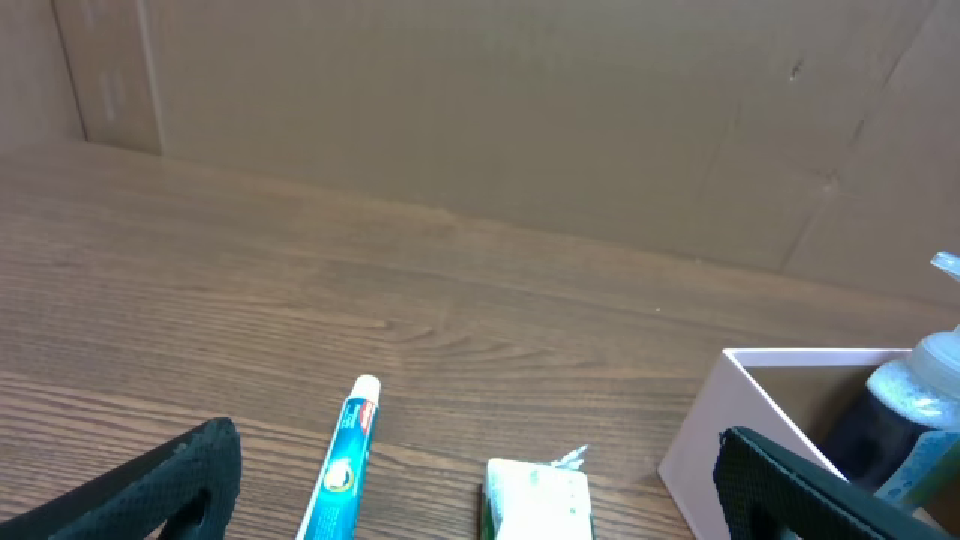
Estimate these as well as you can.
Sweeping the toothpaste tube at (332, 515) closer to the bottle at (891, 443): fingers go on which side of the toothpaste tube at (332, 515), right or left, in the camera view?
left

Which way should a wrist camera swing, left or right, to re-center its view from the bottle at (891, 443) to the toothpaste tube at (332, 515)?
left

